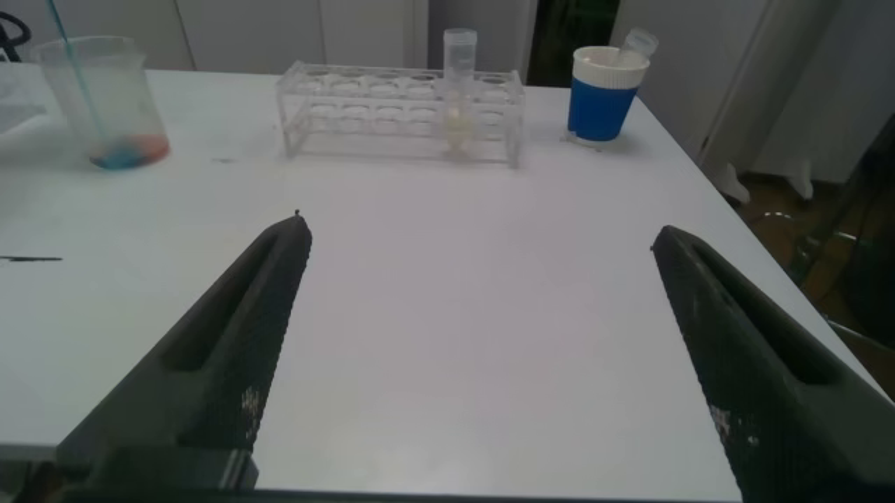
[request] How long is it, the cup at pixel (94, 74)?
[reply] 12.0cm.
